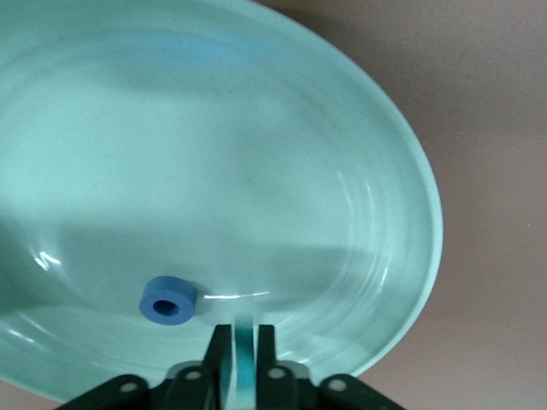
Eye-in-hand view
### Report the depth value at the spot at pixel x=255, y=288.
Approx. 16.3 centimetres

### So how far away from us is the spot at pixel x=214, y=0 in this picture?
Approx. 8.0 centimetres

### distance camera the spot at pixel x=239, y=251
Approx. 15.1 centimetres

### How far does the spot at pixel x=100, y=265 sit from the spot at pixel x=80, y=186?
Approx. 3.9 centimetres

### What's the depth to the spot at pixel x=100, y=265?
Approx. 15.2 centimetres

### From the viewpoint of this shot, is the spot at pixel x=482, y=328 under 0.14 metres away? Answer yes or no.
No

